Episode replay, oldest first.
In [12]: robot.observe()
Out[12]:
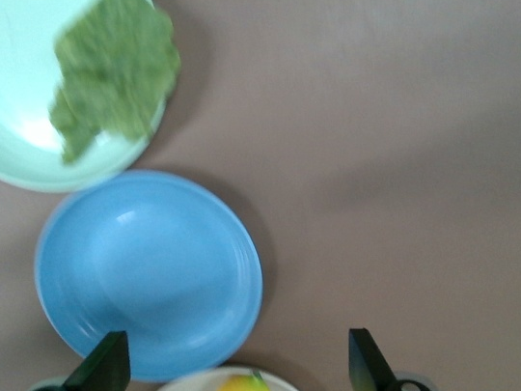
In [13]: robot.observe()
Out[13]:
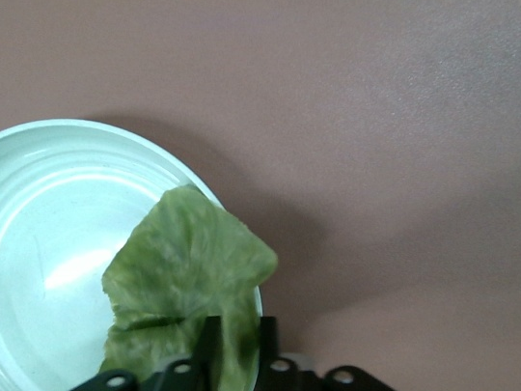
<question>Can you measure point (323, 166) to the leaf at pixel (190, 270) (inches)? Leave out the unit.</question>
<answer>3.4</answer>
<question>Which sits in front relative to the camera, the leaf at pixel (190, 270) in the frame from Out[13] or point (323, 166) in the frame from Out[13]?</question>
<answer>leaf at pixel (190, 270) in the frame from Out[13]</answer>
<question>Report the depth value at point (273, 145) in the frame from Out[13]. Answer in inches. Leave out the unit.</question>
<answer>7.7</answer>
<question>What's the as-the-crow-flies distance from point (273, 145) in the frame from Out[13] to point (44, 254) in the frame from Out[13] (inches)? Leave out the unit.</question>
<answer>5.8</answer>
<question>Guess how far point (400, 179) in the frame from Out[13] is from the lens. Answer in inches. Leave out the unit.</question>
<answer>7.4</answer>
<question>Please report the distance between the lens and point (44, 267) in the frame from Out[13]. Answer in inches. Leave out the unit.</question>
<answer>8.5</answer>
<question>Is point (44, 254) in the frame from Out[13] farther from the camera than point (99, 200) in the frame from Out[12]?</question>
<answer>No</answer>
